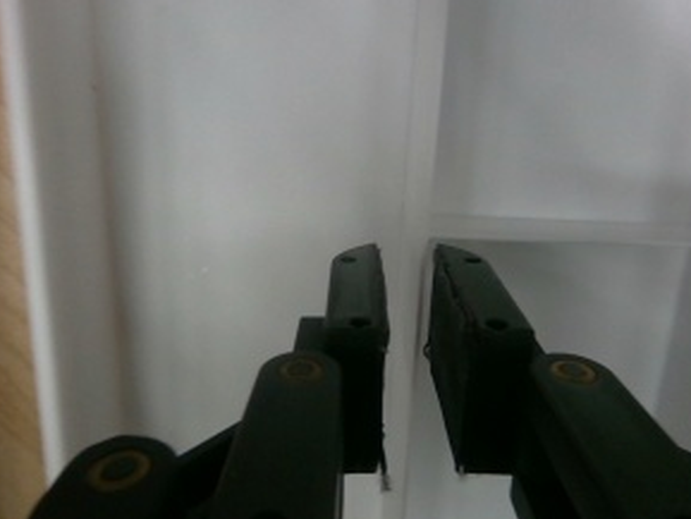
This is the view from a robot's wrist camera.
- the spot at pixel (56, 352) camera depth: 5 in.
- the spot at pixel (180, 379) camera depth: 5 in.
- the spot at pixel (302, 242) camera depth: 5 in.
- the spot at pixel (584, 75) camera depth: 5 in.
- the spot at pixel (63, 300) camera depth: 5 in.
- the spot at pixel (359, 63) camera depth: 5 in.
